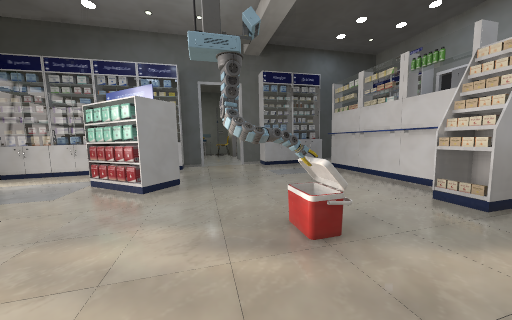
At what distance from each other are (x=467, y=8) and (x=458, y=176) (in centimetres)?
419.4

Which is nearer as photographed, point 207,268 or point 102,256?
point 207,268

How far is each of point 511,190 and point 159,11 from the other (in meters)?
5.490

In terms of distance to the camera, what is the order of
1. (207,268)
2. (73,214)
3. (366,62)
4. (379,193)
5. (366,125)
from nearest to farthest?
(207,268), (73,214), (379,193), (366,125), (366,62)

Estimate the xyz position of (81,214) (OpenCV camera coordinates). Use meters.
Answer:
(-1.591, 0.497, 1.854)

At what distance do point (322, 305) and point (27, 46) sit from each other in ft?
21.192

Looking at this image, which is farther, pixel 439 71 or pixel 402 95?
pixel 439 71

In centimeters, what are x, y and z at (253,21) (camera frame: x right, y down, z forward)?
(-1.5, -84.7, 124.4)

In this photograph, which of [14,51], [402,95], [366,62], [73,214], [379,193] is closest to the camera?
[73,214]

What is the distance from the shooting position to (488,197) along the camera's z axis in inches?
65.55

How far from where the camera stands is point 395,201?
6.615 ft

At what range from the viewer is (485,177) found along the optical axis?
2072 millimetres

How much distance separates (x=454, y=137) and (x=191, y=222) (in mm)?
2471

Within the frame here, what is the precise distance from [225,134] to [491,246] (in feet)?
27.913

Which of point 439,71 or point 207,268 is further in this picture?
point 439,71

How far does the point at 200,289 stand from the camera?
0.884 metres

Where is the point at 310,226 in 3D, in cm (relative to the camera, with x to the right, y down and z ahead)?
(34.4, 42.0, 128.4)

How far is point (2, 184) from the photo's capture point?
3.365 meters

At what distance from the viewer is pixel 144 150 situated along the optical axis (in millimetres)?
2513

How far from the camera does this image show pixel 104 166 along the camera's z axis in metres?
2.854

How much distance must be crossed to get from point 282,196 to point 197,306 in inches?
62.51

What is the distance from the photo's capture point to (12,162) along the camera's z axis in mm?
3786

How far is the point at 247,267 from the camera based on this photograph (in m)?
1.028
